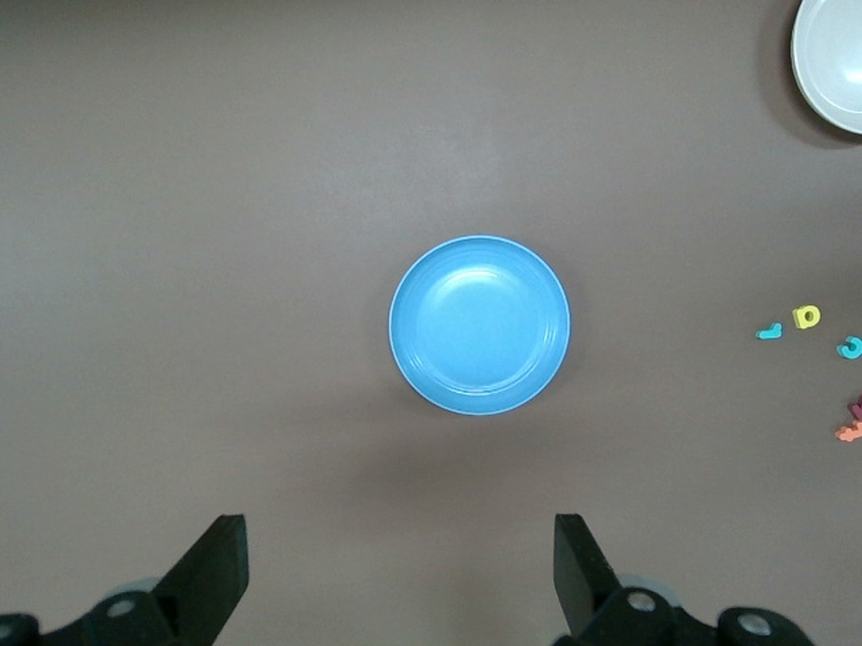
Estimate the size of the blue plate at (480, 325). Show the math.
Physical size ≈ 19.8 cm
Opposite edges: (415, 389), (544, 261)
Size in the image = sqrt((544 - 415)^2 + (389 - 261)^2) = 182 px
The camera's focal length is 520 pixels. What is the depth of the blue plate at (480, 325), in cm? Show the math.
Depth = focal length * physical size / size in the image = 520 * 19.8 / 182 = 56.6 cm
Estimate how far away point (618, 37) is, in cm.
55.3
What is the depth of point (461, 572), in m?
0.629
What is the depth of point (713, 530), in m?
0.623
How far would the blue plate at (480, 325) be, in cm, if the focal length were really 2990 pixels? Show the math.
Depth = focal length * physical size / size in the image = 2990 * 19.8 / 182 = 325.3 cm
